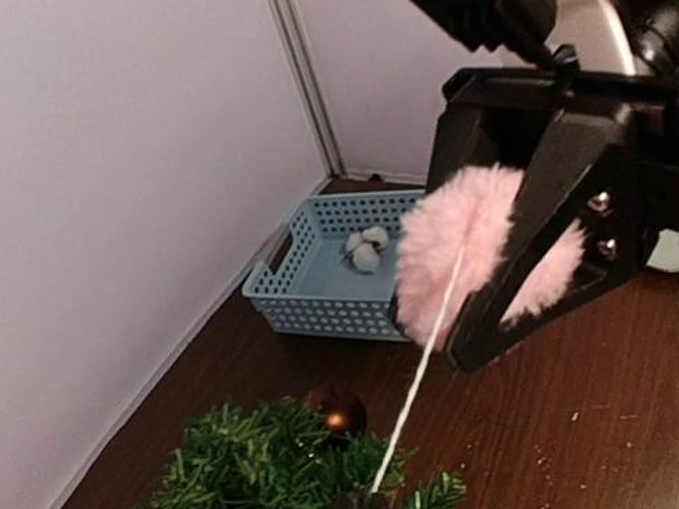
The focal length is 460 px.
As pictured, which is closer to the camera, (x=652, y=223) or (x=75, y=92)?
(x=652, y=223)

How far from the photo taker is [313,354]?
572 millimetres

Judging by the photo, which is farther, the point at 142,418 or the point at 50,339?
the point at 142,418

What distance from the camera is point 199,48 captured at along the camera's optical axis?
0.635 m

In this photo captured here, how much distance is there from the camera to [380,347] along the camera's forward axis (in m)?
0.549

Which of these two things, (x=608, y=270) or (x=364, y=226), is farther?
(x=364, y=226)

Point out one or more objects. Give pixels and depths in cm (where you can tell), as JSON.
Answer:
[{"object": "brown bauble", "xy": [338, 413], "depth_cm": 28.2}, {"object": "white string", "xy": [416, 383]}]

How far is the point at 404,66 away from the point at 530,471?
0.633 m

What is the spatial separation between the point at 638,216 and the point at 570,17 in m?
0.068

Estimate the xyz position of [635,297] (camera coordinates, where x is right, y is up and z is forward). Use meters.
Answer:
(0.361, -0.050, 0.485)

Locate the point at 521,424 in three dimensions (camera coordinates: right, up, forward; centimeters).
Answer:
(18.2, -17.0, 41.8)

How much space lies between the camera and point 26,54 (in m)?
0.425

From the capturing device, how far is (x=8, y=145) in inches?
16.94

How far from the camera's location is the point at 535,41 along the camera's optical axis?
0.109 metres

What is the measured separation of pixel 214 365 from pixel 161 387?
85 millimetres

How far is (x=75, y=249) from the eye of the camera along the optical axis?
52.1 centimetres

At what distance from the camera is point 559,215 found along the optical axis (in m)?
0.114

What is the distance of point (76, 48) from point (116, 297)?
13.02 inches
